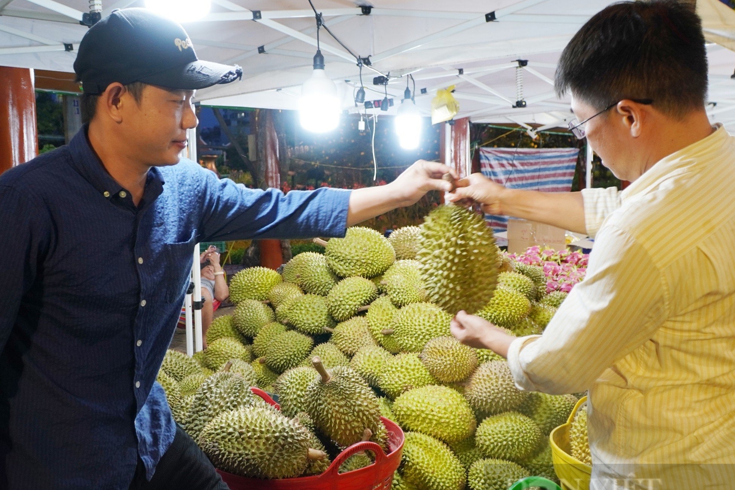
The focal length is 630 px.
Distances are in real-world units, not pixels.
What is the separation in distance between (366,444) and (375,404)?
1.00ft

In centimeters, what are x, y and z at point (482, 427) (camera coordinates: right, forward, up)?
(51, 277, -81)

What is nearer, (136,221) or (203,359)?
(136,221)

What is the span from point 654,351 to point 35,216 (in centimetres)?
130

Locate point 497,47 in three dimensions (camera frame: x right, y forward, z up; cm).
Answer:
(94, 453, 142)

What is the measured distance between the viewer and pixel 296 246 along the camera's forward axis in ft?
38.5

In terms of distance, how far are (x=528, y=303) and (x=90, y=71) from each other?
8.21 ft

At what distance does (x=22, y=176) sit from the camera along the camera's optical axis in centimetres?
136

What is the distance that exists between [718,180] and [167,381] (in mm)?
2336

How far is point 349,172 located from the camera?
14842 millimetres

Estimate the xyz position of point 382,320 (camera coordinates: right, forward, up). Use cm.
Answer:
(8, 338, -41)

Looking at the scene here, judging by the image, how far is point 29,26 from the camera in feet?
13.6

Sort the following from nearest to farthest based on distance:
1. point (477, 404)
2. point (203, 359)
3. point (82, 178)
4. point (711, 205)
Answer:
point (711, 205) → point (82, 178) → point (477, 404) → point (203, 359)

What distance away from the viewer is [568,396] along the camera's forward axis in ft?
9.57

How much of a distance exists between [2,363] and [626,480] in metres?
1.39

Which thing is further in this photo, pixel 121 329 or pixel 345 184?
pixel 345 184

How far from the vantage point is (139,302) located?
1.47 meters

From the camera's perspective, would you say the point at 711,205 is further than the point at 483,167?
No

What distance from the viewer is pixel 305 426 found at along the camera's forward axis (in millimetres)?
2397

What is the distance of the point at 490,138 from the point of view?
583 inches

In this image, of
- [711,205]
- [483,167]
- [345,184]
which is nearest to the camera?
[711,205]

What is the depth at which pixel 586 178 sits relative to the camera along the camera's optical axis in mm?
9280

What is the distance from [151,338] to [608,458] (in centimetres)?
110
